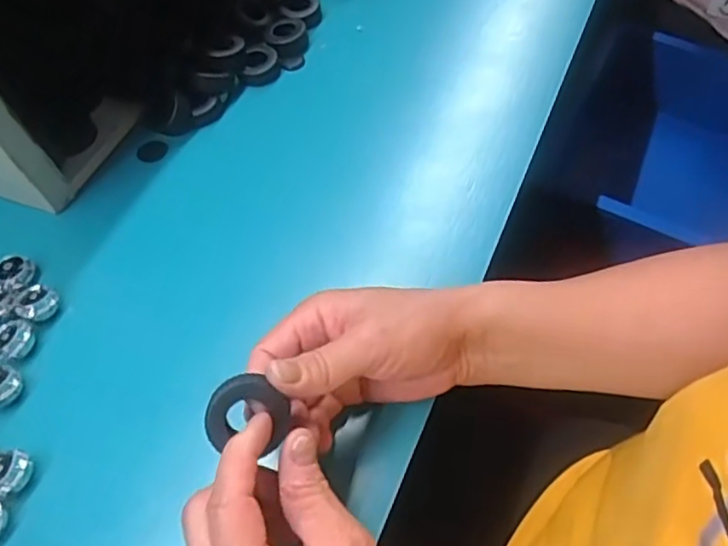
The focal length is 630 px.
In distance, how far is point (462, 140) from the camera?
1.551ft

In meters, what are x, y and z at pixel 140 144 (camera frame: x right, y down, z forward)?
(-0.178, -0.104, 0.505)

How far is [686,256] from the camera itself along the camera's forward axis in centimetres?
37.5

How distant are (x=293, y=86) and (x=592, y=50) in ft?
1.386

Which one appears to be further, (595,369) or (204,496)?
(595,369)

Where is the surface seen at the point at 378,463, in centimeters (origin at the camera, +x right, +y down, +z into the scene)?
(0.9, 11.2, 38.3)

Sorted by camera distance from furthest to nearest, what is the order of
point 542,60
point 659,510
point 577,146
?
1. point 577,146
2. point 542,60
3. point 659,510

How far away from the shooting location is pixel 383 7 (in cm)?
56.9

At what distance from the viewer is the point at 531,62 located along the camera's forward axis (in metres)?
0.509

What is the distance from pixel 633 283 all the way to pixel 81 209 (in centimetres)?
38.9

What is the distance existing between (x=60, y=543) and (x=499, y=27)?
19.24 inches

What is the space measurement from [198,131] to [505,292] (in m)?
0.290

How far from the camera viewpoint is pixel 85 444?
0.385 m

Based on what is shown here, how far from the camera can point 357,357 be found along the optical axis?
30.9cm

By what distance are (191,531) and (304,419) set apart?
73mm

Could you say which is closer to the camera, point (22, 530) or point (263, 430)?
point (263, 430)

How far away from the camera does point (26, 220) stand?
48.2cm

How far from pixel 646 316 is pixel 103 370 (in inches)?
13.01

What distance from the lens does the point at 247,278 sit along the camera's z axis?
43.5 centimetres

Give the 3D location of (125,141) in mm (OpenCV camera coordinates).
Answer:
(-191, -107, 510)

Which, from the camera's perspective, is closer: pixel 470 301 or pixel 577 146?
pixel 470 301

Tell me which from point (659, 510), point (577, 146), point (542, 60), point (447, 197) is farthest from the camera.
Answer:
point (577, 146)

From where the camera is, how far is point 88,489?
1.219 ft
